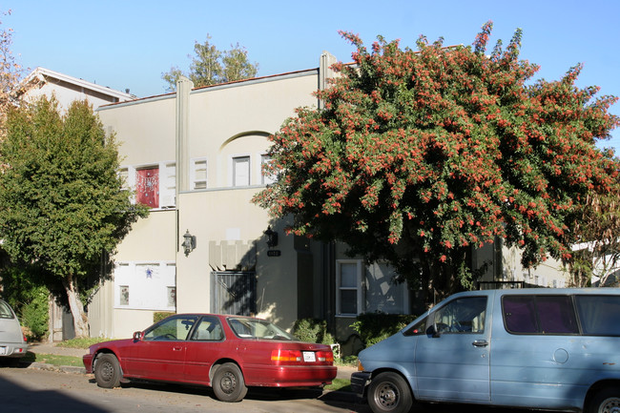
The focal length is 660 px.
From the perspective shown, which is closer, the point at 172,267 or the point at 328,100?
the point at 328,100

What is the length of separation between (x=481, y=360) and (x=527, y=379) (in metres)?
0.63

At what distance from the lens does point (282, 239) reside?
17.2 m

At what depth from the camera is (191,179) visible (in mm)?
20078

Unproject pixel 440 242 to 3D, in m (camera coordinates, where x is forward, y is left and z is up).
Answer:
(11.02, -2.19, -0.61)

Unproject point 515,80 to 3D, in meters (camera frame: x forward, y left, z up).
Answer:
(11.95, -3.75, 2.30)

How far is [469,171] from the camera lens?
33.7 ft

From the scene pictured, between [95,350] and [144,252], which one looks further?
[144,252]

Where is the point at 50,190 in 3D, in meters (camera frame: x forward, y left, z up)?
(18.42, 7.31, 0.46)

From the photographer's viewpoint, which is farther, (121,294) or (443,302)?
(121,294)

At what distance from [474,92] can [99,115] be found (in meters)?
14.5

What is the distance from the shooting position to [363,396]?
9.63m

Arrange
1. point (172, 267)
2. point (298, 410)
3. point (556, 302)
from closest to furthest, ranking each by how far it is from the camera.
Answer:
1. point (556, 302)
2. point (298, 410)
3. point (172, 267)

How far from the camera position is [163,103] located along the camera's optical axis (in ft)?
68.2

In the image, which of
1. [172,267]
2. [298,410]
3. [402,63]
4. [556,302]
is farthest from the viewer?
[172,267]

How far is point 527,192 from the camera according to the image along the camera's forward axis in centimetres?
1130

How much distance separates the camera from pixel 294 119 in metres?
13.4

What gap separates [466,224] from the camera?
10.9 metres

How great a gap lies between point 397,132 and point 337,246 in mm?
6624

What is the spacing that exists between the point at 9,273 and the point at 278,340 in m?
15.1

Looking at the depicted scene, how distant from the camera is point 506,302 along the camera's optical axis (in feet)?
29.1

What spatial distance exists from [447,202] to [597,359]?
12.0ft

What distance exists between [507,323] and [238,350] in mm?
4310
